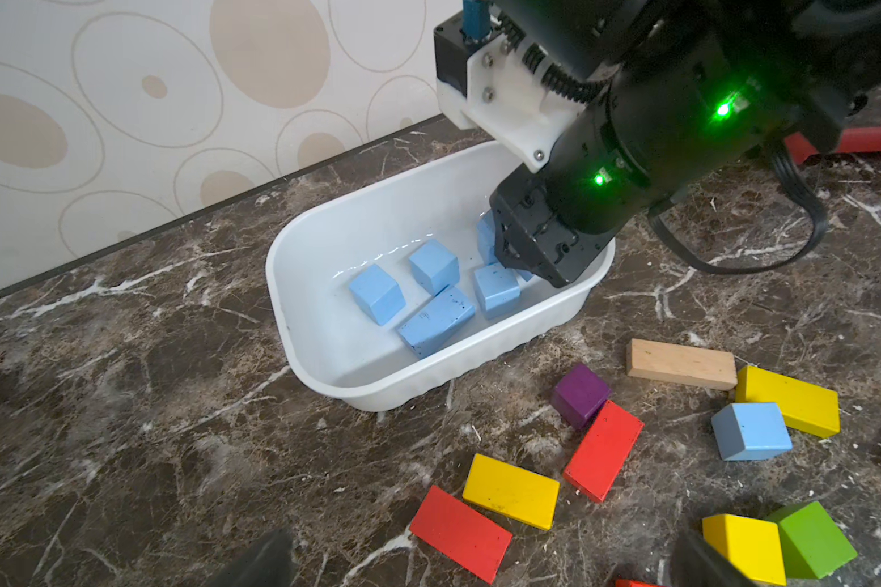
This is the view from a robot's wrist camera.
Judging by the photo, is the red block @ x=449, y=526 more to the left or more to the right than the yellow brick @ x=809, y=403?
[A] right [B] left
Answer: [B] left
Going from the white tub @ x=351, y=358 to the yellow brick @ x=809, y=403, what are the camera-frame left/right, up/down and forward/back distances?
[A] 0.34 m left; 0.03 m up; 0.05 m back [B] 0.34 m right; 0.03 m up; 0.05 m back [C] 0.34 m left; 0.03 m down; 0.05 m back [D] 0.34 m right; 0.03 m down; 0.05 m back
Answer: [D] 0.34 m right; 0.03 m down; 0.05 m back
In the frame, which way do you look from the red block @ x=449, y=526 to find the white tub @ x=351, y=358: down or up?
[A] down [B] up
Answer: [B] up
